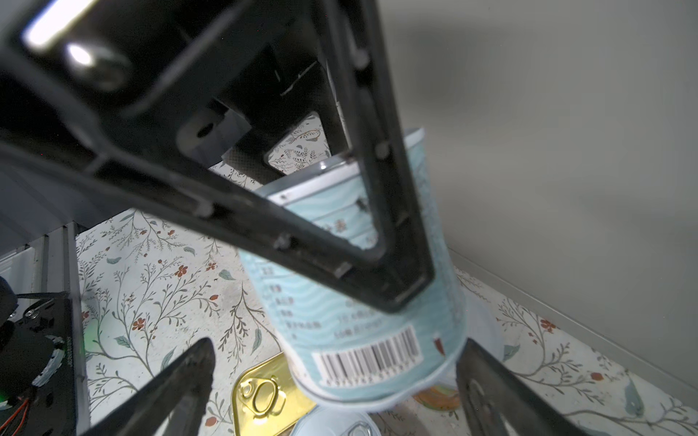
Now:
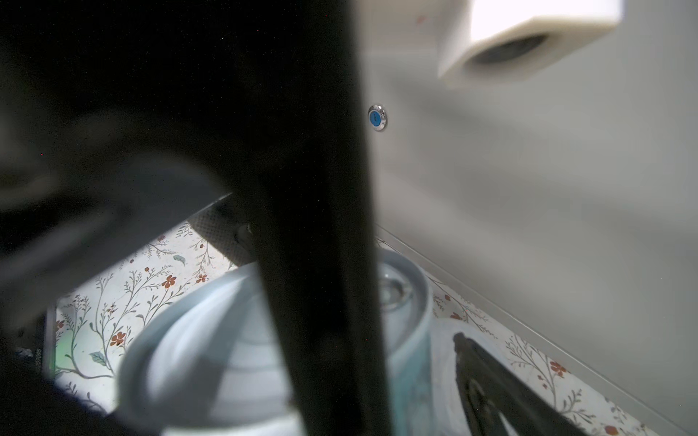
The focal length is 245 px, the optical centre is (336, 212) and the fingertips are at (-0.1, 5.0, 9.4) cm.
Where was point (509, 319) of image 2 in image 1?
[502, 284]
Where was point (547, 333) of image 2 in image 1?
[537, 294]
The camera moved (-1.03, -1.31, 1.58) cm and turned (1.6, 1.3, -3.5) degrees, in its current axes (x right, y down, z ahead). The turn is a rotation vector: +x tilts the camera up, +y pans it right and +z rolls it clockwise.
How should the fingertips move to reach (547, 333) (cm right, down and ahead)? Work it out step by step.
In image 1: (537, 294)
Lens distortion: small
With the camera's turn undone = (537, 294) rotated by (-1.6, -1.3, 3.5) degrees = (524, 312)
Disparity in x = 524 − 547 = -23 px
Pixels from centre = 524 − 336 = 188 px
Depth = (focal length × move right − pixels from centre × move ahead) ÷ disparity = (245 × (-1.03) − 188 × 1.58) ÷ (-23) = (-252.35 − 297.04) ÷ (-23) = -549.39 ÷ (-23) = 23.9 cm
Right of the camera ≈ 20.7 cm
Down from the camera ≈ 11.1 cm
From the fingertips = (right, down, depth) − fingertips = (20.7, 11.1, 23.9) − (-0.1, 5.0, 9.4) = (20.8, 6.1, 14.5) cm
Between the fingers? no
